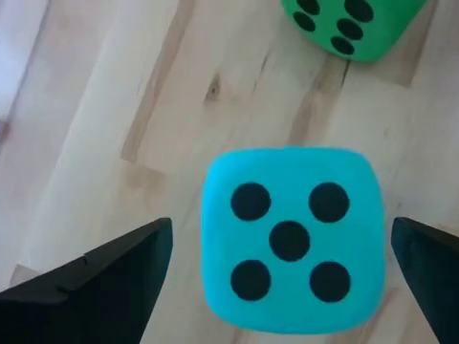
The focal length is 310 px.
1. How does the arm need to move the fingertips, in the gripper frame, to reach the teal die?
0.4 cm to the right, 1.4 cm down, 1.5 cm forward
